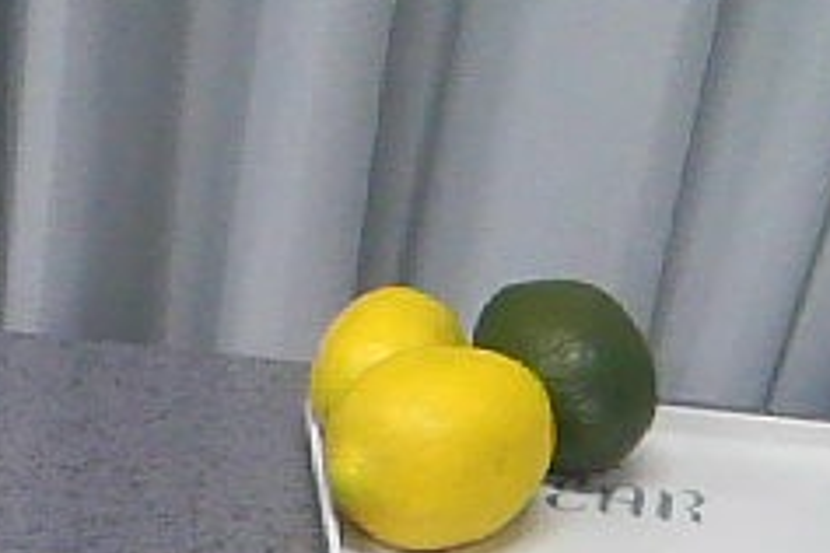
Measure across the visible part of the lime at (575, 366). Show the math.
Real span ≈ 7.2 cm
Endpoints: (525, 284), (629, 454)
Span in pixels = sqrt((629 - 525)^2 + (454 - 284)^2) = 199 px
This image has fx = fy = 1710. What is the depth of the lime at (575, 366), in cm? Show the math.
Depth = focal length * real span / span in pixels = 1710 * 7.2 / 199 = 61.9 cm
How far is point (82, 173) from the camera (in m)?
0.721
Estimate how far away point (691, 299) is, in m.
0.732
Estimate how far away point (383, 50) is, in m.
0.695
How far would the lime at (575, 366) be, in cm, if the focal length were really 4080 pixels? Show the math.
Depth = focal length * real span / span in pixels = 4080 * 7.2 / 199 = 147.6 cm
